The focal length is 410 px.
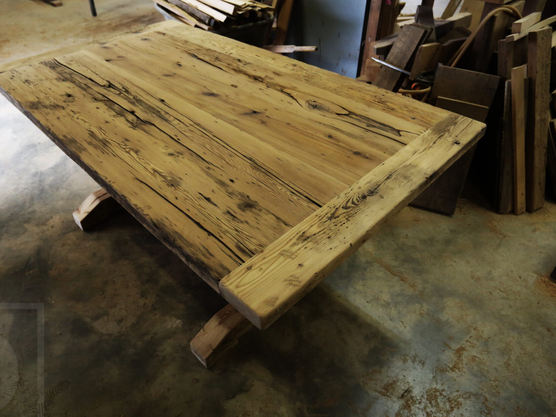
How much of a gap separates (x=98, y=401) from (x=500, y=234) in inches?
88.3

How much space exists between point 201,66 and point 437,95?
1.40 m

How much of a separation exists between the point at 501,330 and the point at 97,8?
6749 millimetres

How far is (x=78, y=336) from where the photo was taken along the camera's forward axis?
1.84 metres

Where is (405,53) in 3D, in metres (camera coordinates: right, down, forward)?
(0.77, -0.94, 2.48)

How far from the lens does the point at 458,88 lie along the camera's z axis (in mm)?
2374

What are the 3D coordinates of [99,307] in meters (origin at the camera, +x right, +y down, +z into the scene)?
(-0.89, 0.48, 1.97)

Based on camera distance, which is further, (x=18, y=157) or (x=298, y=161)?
(x=18, y=157)

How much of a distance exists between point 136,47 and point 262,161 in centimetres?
133

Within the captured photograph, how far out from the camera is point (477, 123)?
1551 millimetres

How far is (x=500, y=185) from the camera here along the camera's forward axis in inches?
98.7

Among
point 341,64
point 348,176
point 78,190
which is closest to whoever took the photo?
point 348,176

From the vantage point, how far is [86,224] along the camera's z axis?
7.68 ft

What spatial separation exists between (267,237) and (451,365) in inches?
47.5

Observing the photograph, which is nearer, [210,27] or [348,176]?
[348,176]

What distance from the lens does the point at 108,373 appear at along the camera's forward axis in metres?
1.71

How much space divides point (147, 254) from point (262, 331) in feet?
2.65

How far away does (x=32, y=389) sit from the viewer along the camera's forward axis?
1640 mm

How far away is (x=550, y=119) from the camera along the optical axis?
249 centimetres

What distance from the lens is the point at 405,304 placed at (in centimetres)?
203

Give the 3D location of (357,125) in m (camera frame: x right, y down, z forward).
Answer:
(0.29, -0.31, 1.51)

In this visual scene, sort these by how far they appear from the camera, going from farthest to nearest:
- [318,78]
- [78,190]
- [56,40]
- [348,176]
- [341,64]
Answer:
[56,40] > [341,64] > [78,190] > [318,78] > [348,176]

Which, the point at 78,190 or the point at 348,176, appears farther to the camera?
the point at 78,190
